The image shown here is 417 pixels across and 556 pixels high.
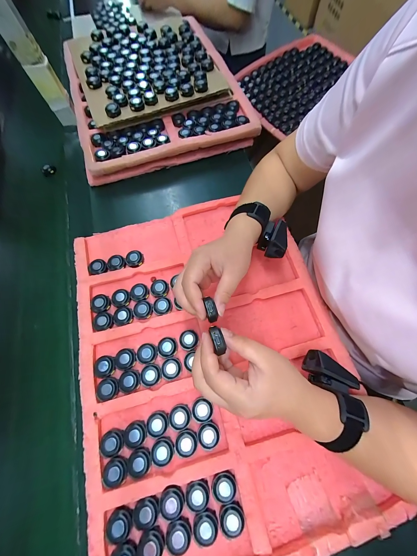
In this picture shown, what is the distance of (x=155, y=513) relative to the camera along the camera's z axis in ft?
0.82

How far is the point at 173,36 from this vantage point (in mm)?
531

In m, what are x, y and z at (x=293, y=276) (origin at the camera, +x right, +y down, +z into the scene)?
(0.145, -0.003, 0.361)

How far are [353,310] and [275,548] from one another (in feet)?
0.94

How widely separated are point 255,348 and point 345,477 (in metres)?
0.22

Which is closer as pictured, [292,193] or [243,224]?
[243,224]

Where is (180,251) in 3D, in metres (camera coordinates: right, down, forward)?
(-0.049, -0.046, 0.374)

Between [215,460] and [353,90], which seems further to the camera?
[215,460]

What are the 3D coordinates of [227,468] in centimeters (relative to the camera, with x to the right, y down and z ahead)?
(2.3, 23.6, 26.2)

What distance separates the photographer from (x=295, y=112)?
0.67 metres

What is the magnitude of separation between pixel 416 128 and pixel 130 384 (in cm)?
41.9

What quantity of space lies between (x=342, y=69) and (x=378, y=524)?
3.628ft

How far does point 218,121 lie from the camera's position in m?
0.47

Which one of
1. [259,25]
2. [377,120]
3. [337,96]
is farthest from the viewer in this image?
[259,25]

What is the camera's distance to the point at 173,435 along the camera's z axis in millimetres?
288

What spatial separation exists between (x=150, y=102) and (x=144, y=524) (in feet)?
2.26

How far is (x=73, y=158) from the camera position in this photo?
48.2 centimetres

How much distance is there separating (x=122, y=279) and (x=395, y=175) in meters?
0.38

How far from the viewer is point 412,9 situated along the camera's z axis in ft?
0.54

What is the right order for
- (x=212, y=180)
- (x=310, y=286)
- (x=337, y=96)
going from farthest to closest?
1. (x=212, y=180)
2. (x=310, y=286)
3. (x=337, y=96)

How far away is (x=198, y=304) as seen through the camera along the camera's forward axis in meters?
0.23

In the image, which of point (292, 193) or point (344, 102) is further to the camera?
point (292, 193)

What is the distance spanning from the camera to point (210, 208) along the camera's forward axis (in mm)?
410
